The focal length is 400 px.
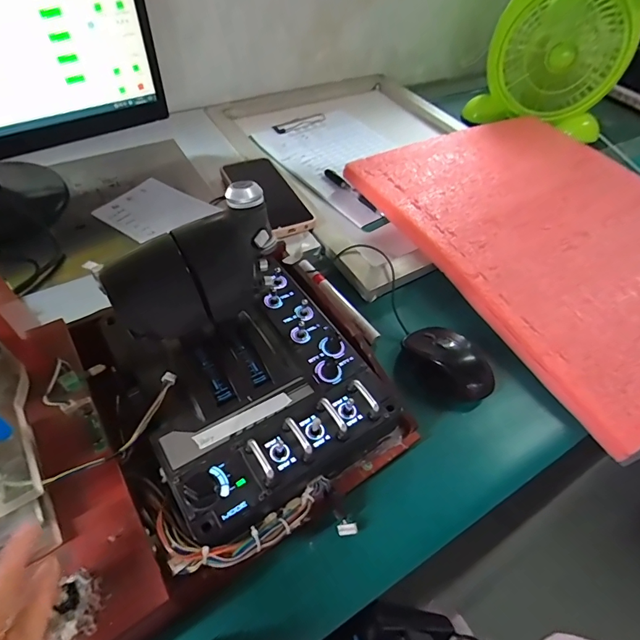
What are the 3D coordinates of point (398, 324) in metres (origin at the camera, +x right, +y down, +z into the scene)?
(0.090, 0.005, 0.464)

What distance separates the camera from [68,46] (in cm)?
45.8

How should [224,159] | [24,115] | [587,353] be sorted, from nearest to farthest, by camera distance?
[587,353], [24,115], [224,159]

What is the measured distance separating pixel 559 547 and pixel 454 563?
14.33 inches

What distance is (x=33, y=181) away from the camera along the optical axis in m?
0.544

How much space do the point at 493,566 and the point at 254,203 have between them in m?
1.646

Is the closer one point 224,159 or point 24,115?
point 24,115

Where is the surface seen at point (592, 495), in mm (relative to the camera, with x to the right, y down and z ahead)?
(844, 545, 1242)

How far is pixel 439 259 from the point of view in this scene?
1.645 feet

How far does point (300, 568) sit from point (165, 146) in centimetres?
62.4

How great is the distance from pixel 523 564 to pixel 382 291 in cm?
145.5

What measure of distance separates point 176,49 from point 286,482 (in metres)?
0.703

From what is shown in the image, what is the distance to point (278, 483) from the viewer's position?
0.284 meters

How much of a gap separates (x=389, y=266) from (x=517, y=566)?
146.7 centimetres

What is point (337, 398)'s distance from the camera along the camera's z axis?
0.333 metres

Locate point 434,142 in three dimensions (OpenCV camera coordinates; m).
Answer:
(0.189, -0.292, 0.660)

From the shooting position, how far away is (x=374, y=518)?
341mm

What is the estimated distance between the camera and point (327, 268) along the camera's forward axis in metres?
0.521

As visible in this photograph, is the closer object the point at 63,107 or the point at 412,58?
the point at 63,107

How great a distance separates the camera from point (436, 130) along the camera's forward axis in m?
0.781

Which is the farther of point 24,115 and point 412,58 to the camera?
point 412,58

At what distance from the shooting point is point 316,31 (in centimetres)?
78.7

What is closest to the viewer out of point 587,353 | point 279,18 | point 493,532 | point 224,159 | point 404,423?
point 404,423
